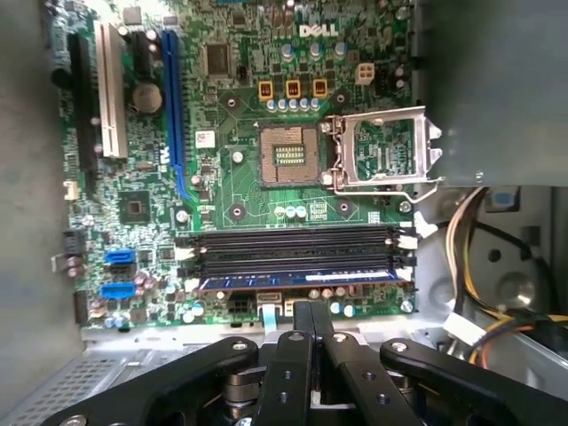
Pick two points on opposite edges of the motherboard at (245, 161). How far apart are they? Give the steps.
Real size ≈ 24.8 cm
Edge pixels: (64, 165), (433, 158)
Apparent size = √((433 - 64)² + (165 - 158)²) = 369 px
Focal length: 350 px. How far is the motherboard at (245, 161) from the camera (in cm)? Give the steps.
Depth = focal length · real size / apparent size = 350 · 24.8 / 369 = 23.5 cm
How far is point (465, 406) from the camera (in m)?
0.089
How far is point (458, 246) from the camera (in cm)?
25.1
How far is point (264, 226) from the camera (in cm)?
24.7
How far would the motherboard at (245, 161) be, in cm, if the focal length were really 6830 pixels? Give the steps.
Depth = focal length · real size / apparent size = 6830 · 24.8 / 369 = 459.0 cm
